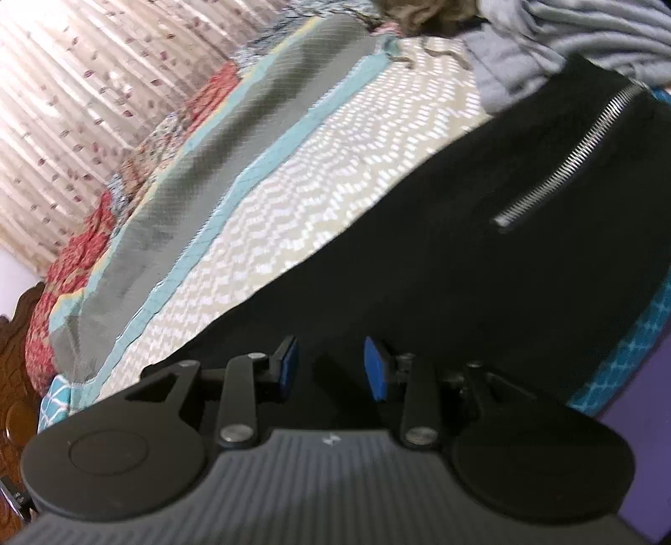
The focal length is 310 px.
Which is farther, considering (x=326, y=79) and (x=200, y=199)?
(x=200, y=199)

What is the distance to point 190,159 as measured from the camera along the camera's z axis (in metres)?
0.610

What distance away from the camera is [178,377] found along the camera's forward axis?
7.8 cm

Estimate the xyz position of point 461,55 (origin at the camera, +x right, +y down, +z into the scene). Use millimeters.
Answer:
(143, -234, 262)

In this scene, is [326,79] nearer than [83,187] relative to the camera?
Yes

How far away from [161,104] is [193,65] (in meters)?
0.223

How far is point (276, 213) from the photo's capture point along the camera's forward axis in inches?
13.36

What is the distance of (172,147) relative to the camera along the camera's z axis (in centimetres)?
85.0

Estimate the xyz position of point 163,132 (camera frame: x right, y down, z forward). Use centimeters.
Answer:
(-58.6, -48.4, 92.3)

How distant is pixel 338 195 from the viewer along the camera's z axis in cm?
27.4

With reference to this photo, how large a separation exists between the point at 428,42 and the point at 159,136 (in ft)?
3.177

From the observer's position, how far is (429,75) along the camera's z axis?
286 millimetres

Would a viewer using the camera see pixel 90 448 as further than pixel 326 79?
No

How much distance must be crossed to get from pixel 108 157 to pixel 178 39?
607 mm

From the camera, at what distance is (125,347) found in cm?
56.8

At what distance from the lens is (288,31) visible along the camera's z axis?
669 mm

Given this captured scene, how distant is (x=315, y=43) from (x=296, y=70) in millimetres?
73
